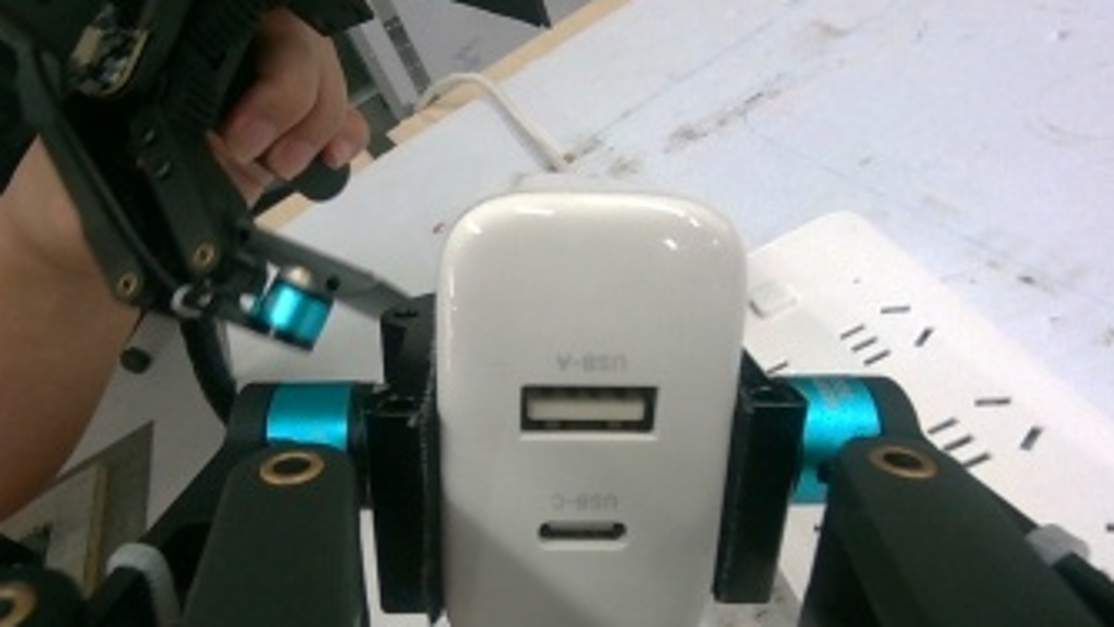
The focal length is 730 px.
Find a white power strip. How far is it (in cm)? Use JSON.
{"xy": [852, 315], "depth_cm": 22.5}
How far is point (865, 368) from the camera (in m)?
0.211
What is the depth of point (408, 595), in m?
0.093
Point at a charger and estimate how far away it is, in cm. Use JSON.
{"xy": [592, 278], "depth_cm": 8.1}
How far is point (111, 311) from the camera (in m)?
0.296
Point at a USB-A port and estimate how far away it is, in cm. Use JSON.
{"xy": [562, 408], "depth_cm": 8.6}
